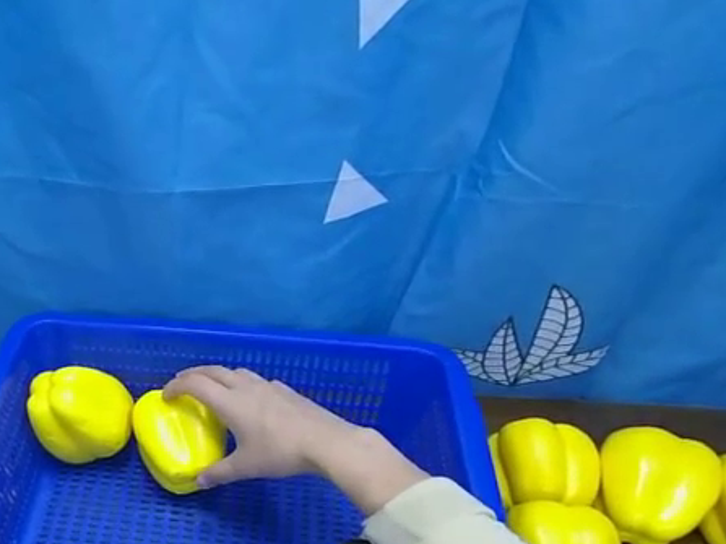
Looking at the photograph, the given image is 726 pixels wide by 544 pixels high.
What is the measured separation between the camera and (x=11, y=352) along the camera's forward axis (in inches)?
20.64

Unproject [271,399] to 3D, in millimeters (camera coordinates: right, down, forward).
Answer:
(-57, 93, 503)

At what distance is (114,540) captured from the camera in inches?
19.75

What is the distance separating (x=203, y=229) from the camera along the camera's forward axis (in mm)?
576

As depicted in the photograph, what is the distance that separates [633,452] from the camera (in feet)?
1.982

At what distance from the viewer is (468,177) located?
607mm

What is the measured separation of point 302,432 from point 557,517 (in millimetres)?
183

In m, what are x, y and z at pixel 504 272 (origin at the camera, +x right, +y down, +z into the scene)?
(0.101, 0.003, 0.633)

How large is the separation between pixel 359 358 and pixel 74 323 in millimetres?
232

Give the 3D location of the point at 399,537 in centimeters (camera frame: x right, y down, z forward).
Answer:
(2.2, 15.7, 41.0)

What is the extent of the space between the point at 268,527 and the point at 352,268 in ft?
0.785

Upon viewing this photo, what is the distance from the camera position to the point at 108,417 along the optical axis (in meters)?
0.526

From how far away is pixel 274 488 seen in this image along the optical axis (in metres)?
0.569

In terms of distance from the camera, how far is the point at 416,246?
641mm

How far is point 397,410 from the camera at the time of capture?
0.603 meters
